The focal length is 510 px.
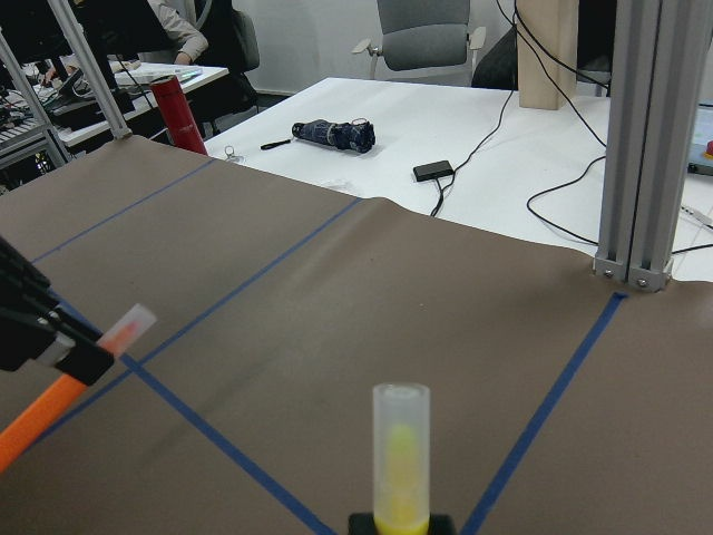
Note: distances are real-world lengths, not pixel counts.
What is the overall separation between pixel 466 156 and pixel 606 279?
1.898 ft

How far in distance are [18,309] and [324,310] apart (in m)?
0.366

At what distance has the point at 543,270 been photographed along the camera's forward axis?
1.890 feet

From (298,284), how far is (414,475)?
1.681 ft

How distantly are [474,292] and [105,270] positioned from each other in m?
0.555

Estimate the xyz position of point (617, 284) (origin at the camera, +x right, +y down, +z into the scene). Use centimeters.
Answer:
(26.9, 2.0, 52.9)

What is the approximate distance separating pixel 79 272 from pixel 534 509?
716mm

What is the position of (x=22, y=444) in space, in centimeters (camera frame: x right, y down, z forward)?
(-18.9, 10.1, 28.9)

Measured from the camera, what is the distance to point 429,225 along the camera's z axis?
0.696 meters

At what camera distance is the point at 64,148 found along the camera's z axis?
5.675ft

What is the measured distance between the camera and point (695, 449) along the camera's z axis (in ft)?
1.258

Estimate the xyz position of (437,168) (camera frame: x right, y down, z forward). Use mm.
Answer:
(160, -193, 1024)

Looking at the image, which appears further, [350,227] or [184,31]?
[184,31]

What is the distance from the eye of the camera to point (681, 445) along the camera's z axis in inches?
15.31

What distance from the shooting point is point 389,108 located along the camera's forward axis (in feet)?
4.475

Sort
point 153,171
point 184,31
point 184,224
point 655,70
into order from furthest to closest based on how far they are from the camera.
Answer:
point 184,31 > point 153,171 > point 184,224 > point 655,70

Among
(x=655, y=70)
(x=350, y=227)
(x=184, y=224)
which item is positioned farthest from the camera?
(x=184, y=224)

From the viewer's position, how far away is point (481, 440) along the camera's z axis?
42.6 centimetres

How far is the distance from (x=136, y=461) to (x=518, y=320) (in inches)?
15.57

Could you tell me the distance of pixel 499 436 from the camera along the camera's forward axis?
427mm

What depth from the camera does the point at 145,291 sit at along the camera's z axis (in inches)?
27.99

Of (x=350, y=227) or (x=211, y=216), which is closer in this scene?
(x=350, y=227)
